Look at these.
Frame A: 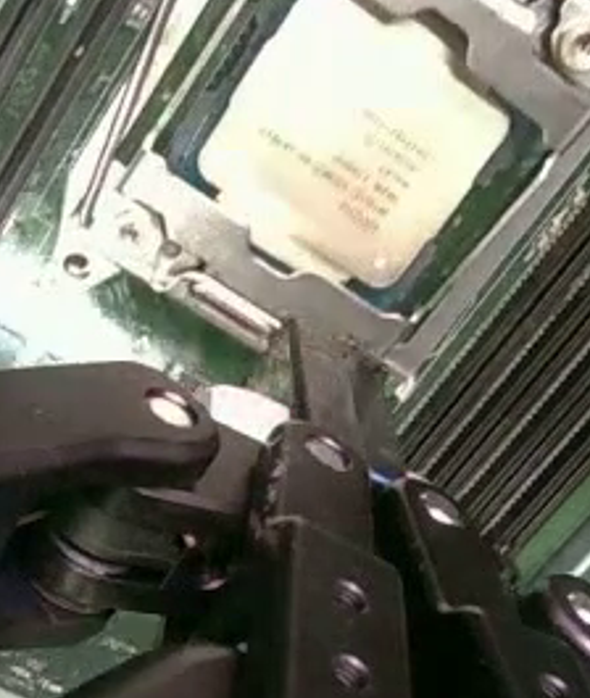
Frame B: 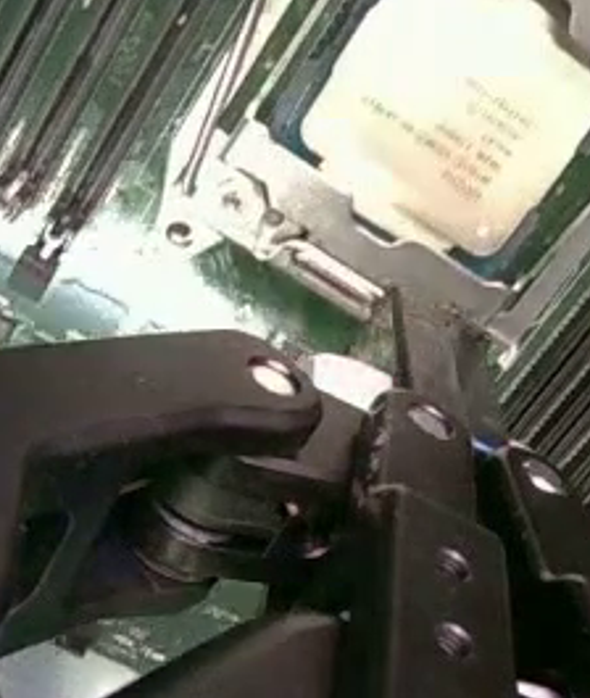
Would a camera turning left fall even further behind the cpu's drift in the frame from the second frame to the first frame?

No

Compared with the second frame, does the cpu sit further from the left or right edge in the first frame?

Right

